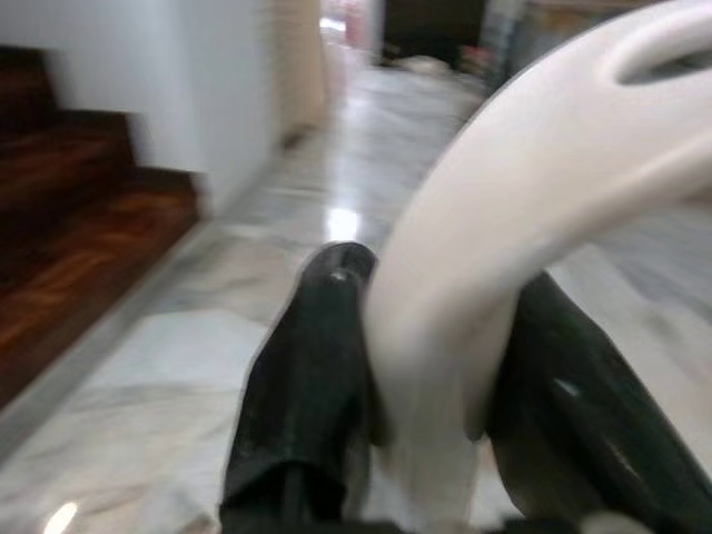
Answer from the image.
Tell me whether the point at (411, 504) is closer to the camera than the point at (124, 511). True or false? True
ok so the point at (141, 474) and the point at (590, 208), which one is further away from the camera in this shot The point at (141, 474)
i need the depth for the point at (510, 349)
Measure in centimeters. 6.5cm
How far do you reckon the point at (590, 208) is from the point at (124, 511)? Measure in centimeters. 99.7cm
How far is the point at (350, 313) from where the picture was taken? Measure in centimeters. 6.5cm
